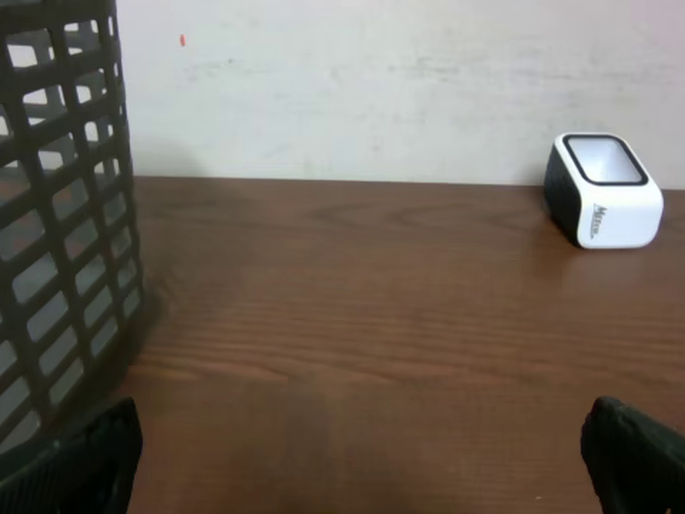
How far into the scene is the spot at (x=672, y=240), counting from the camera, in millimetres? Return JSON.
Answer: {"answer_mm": 481}
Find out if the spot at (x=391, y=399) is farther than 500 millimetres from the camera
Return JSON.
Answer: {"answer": false}
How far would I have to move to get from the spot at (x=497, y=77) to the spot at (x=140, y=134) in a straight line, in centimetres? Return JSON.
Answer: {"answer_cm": 43.5}
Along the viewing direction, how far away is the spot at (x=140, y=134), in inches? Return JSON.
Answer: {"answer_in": 22.8}
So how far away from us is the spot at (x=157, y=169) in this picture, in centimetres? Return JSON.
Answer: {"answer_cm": 60.3}
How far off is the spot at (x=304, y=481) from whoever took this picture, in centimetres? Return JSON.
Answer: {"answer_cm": 25.8}
